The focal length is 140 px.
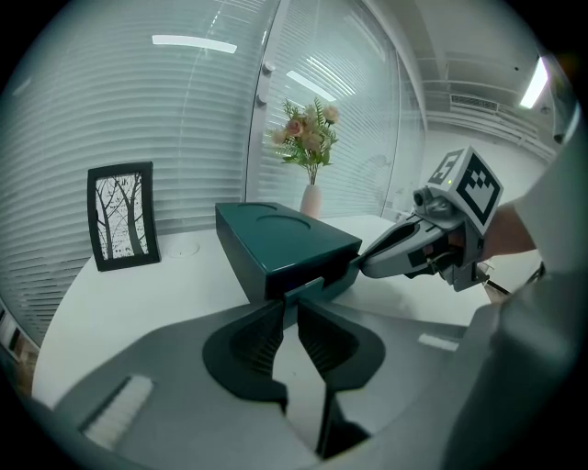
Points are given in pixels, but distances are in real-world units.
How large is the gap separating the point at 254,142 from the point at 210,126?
11.0 cm

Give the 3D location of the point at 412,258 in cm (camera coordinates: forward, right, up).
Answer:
(11.9, 13.0, -2.8)

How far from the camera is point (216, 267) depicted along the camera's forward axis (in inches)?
7.48

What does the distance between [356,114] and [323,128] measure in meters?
0.445

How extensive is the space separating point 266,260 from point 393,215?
1748 mm

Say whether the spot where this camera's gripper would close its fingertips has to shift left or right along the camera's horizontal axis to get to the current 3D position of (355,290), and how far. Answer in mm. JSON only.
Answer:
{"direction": "right", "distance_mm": 87}

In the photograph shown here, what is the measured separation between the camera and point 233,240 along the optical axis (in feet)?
0.522

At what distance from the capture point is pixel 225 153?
0.960ft

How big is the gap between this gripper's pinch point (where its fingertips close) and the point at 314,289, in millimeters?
18

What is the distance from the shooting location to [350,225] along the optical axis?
52.6cm

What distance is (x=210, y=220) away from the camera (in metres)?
0.328

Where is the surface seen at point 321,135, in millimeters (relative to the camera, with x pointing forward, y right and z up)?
(261, 66, 209)

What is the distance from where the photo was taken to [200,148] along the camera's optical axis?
0.834 ft

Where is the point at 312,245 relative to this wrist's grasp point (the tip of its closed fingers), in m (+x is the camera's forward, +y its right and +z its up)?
(0.041, 0.016, 0.038)

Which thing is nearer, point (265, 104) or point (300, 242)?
point (300, 242)

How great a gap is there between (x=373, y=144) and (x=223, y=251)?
889mm

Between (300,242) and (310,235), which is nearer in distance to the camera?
(300,242)

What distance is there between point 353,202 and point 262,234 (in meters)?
0.667

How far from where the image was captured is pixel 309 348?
0.086 metres

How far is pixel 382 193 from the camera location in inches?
36.15

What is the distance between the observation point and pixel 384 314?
0.473 feet

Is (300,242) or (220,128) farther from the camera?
(220,128)

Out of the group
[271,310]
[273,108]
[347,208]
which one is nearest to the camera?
[271,310]

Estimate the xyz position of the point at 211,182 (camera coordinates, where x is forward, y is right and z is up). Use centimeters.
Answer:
(29.9, -19.1, 12.0)

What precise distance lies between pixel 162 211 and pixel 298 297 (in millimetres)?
345

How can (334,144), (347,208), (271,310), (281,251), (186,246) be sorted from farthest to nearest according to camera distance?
(347,208)
(334,144)
(186,246)
(281,251)
(271,310)

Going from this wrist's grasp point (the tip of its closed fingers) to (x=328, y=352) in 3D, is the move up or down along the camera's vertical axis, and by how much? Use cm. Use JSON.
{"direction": "down", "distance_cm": 2.1}
